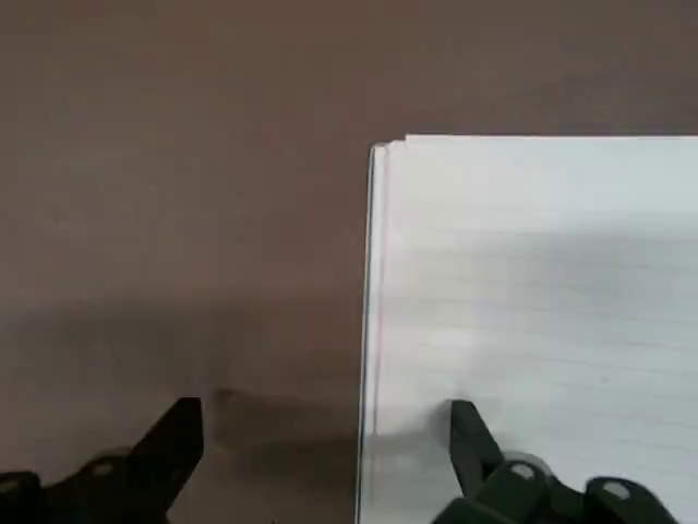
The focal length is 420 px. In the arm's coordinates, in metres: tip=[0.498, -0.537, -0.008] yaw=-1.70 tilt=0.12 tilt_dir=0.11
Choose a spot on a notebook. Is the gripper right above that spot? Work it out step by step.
Notebook: at (531, 262)
Spot straight below the gripper: (328, 405)
Gap right in the image ~ 0.069 m
Gap up in the image ~ 0.053 m
Image right, in the arm's axes = (cos(yaw), sin(yaw)) = (cos(-1.70), sin(-1.70)) = (-0.129, -0.992)
Image up, in the arm's axes = (-sin(yaw), cos(yaw)) = (0.992, -0.129)
Move = gap right * image right + gap up * image up = 0.069 * (-0.129, -0.992) + 0.053 * (0.992, -0.129) = (0.044, -0.075) m
New position = tip + move = (0.498, -0.537) + (0.044, -0.075) = (0.542, -0.612) m
Distance to move = sqrt(0.044**2 + (-0.075)**2) = 0.087 m
Lined up (within 0.02 m)? 0.087 >= 0.02, so no
